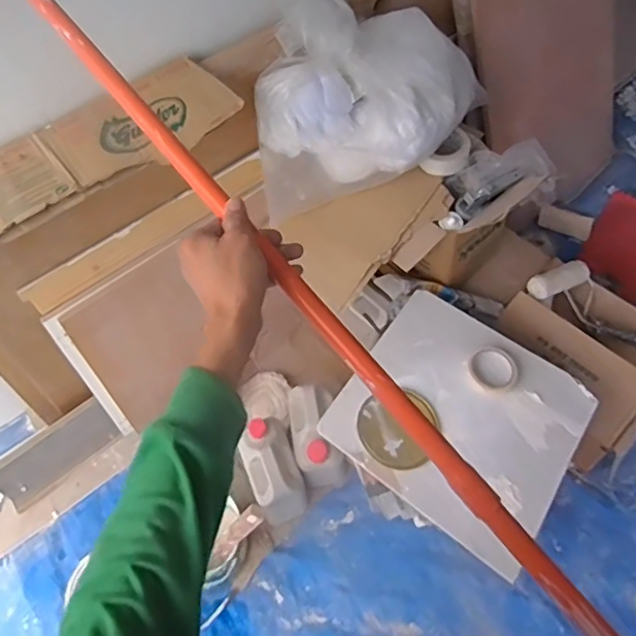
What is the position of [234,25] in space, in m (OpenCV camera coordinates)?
(-0.174, -0.614, 1.122)

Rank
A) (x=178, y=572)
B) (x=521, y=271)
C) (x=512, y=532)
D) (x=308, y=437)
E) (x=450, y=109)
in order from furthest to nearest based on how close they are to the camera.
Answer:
(x=521, y=271) > (x=308, y=437) > (x=450, y=109) > (x=512, y=532) > (x=178, y=572)

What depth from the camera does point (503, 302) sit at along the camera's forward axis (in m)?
1.517

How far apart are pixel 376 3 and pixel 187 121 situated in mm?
641

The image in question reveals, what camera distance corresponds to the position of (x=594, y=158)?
2047 mm

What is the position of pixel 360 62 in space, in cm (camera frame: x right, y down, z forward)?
(8.8, -52.9, 113.7)

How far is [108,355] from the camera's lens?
139.5cm

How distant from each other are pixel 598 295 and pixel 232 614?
1.171 metres

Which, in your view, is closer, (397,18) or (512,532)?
(512,532)

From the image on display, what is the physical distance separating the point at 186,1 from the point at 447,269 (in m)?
0.858

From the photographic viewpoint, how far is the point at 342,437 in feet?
4.053

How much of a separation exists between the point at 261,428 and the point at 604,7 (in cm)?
169.7

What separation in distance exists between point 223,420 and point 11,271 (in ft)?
3.023

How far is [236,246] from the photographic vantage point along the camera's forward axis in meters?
0.456

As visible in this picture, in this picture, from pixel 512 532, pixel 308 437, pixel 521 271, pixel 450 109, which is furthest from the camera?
pixel 521 271

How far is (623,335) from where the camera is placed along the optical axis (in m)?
1.550

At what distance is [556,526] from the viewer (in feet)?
4.950

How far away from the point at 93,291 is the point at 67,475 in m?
0.570

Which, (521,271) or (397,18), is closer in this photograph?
(397,18)

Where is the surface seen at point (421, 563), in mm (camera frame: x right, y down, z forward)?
(222, 525, 1471)

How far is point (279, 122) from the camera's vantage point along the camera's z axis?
45.97 inches

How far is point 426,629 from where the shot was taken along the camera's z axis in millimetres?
1430
